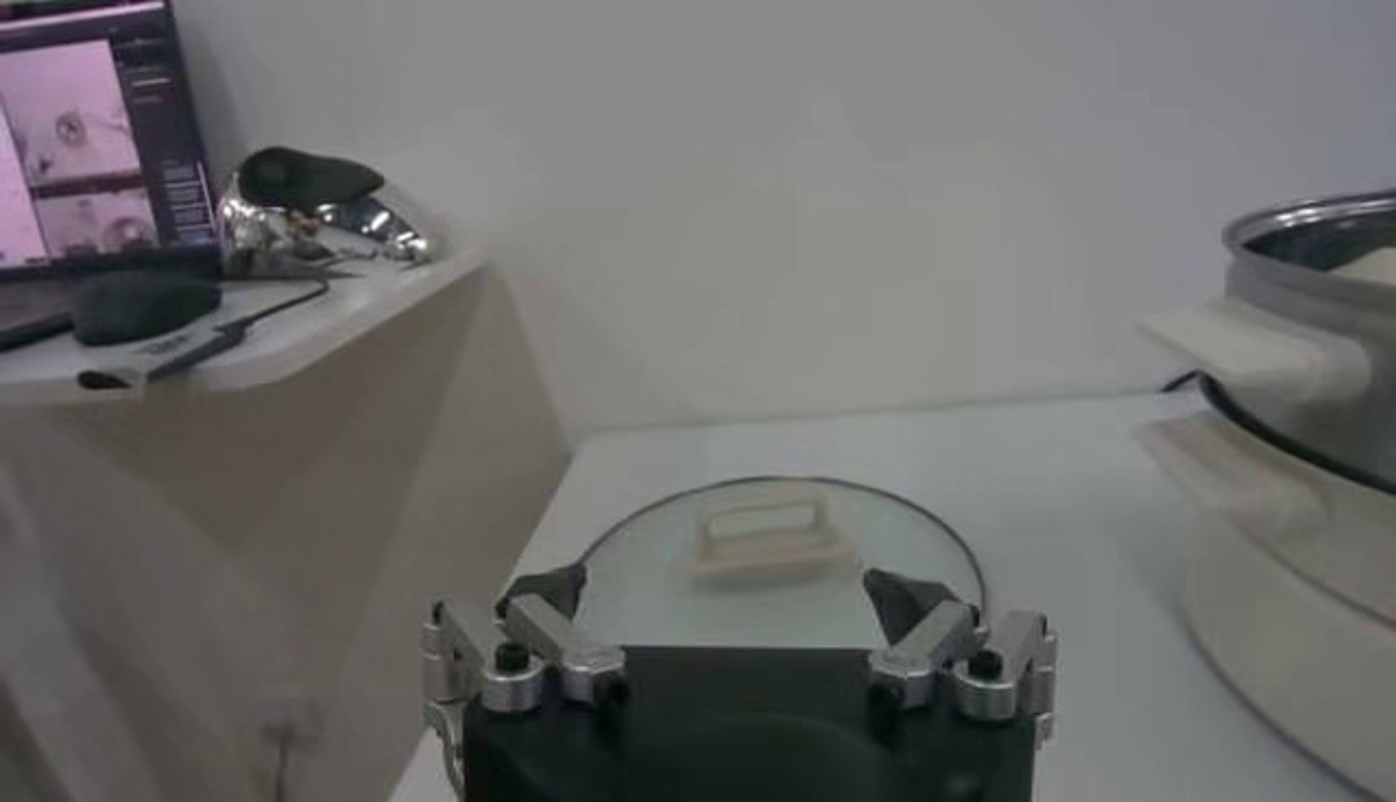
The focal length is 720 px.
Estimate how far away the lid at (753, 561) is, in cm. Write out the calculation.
Physical span ≈ 27.8 cm
Opposite edges: (586, 559), (979, 565)
Apparent span = √((979 - 586)² + (565 - 559)²) = 393 px
Distance = focal length · physical span / apparent span = 720 · 27.8 / 393 = 50.9 cm
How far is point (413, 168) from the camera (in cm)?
67.9
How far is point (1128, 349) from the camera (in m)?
0.679
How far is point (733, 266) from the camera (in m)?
0.686
